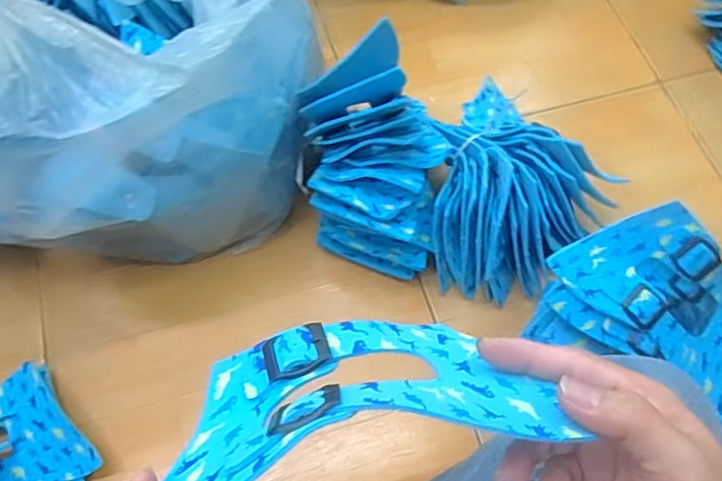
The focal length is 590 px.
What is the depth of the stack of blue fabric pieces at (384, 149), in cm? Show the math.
Edges: (385, 19), (392, 277)
Physical size ≈ 26.3 cm
Size in pixels = √((392 - 385)² + (277 - 19)²) = 258 px
Depth = focal length × physical size / size in pixels = 590 × 26.3 / 258 = 60.1 cm
